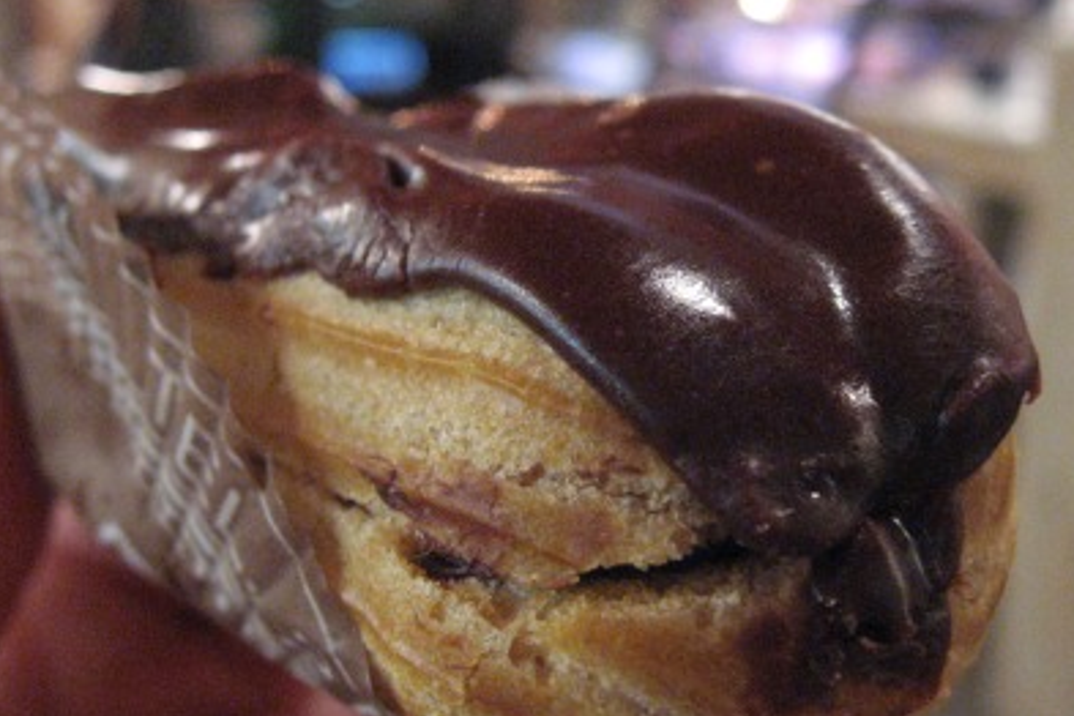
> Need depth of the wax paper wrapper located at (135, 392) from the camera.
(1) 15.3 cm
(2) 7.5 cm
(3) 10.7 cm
(1) 15.3 cm
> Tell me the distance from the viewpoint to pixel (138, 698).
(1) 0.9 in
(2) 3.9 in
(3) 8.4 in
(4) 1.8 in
(3) 8.4 in
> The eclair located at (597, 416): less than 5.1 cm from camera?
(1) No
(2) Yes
(1) No
